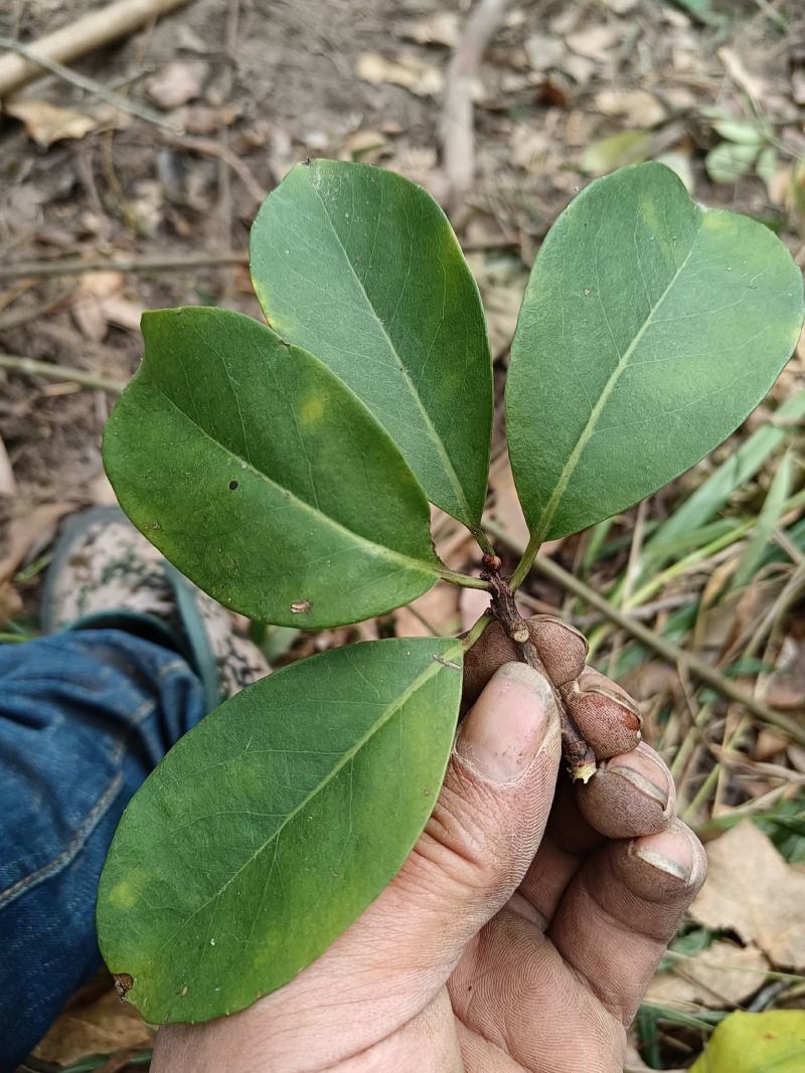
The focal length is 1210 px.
The maximum extent of the broad green leaf @ x=275, y=826 is roughly 4.0 in.
The breadth of the broad green leaf @ x=275, y=826 is about 2.1 in.
